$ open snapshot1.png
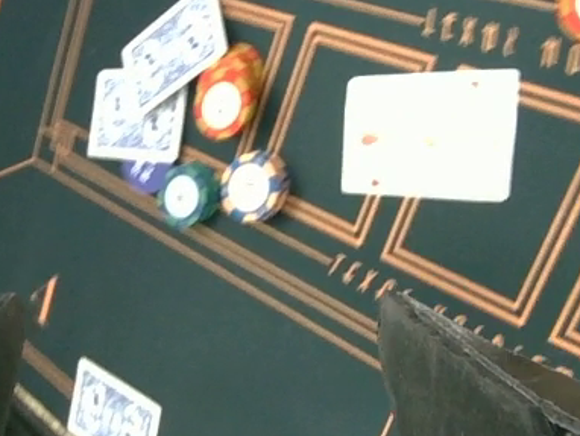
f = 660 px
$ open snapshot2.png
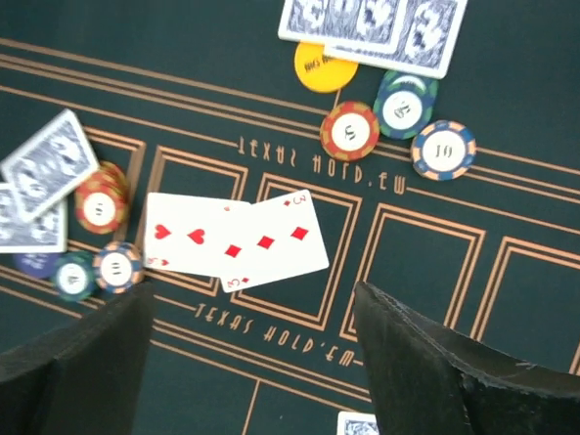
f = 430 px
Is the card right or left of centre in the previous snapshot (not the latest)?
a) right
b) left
a
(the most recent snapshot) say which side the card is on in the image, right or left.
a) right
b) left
b
